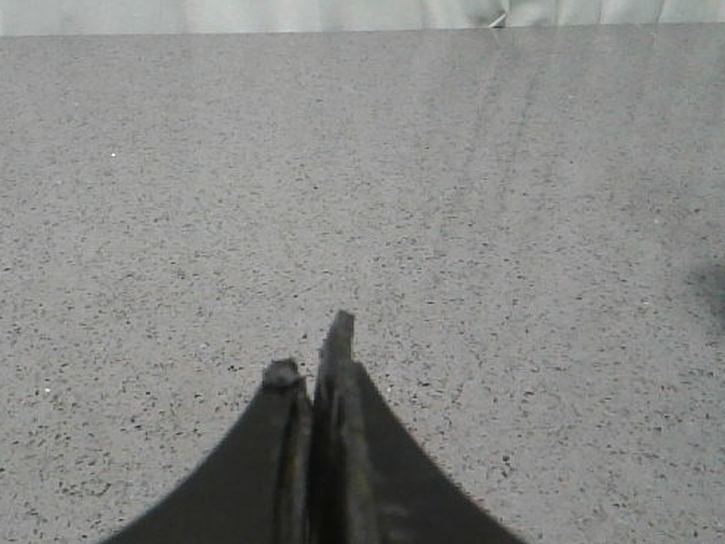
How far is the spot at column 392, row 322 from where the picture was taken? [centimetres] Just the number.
37.3
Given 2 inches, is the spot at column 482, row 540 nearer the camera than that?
No.
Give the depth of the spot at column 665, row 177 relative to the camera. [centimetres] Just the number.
51.6
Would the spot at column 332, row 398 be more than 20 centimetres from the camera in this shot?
No.
